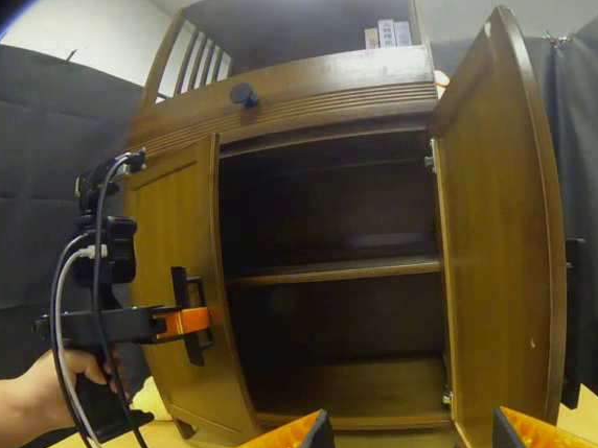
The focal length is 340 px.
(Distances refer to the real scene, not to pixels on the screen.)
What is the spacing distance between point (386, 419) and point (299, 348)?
14.83 inches

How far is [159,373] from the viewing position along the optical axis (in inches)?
18.40

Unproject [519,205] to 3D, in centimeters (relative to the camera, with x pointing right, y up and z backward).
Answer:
(12.2, 1.6, -15.9)

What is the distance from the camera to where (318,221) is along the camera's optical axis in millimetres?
720

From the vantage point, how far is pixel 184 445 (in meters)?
0.491

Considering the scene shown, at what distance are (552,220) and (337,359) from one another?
2.343 feet

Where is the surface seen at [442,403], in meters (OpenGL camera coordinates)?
(0.207, -0.320, -0.416)

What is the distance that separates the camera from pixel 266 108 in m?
0.454

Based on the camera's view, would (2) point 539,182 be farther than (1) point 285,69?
No

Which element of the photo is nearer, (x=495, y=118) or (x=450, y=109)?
(x=495, y=118)

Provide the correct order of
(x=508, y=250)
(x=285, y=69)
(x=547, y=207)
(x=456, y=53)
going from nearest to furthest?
(x=547, y=207) < (x=508, y=250) < (x=285, y=69) < (x=456, y=53)

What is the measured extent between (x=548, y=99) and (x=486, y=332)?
3.790 feet

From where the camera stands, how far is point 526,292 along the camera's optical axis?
0.495 feet

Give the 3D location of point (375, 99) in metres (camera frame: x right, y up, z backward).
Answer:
(0.089, 0.188, -0.408)

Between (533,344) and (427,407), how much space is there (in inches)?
14.88

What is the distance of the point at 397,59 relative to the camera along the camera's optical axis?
418 mm

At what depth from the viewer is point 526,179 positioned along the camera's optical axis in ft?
0.476

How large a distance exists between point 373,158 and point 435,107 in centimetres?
22.9

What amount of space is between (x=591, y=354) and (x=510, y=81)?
3.160 feet

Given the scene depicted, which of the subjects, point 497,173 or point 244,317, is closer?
point 497,173

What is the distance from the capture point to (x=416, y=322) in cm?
68.0

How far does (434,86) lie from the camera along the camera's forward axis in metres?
0.391

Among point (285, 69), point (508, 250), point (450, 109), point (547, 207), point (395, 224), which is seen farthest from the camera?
point (395, 224)
